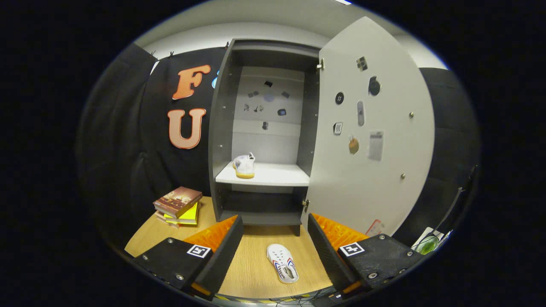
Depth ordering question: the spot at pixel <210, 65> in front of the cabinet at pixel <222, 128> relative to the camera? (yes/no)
No
